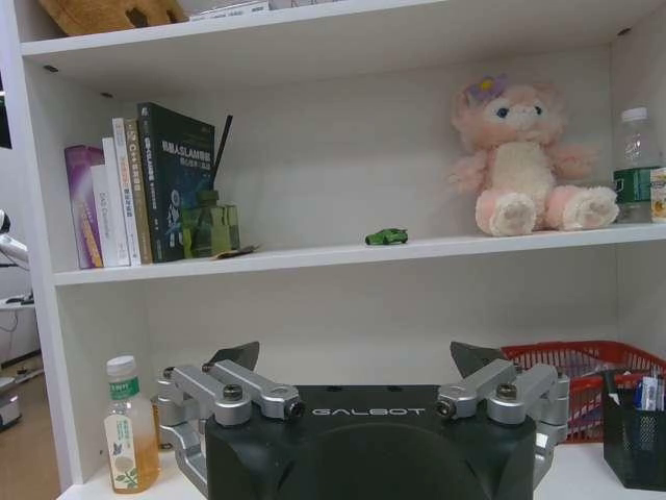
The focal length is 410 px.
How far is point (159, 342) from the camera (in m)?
0.88
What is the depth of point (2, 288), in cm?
369.5
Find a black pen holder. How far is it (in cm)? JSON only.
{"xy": [637, 438], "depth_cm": 54.0}
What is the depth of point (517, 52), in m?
0.74
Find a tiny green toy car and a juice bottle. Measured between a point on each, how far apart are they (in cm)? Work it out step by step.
Tiny green toy car: pixel (387, 235), depth ≈ 63.4 cm
Juice bottle: pixel (129, 440), depth ≈ 61.7 cm
Difference across the image ≈ 50.0 cm
Depth difference = 63.4 - 61.7 = 1.7 cm
Total distance = √(difference across the image² + depth difference²) = √(50.0² + 1.7²) = 50.0 cm
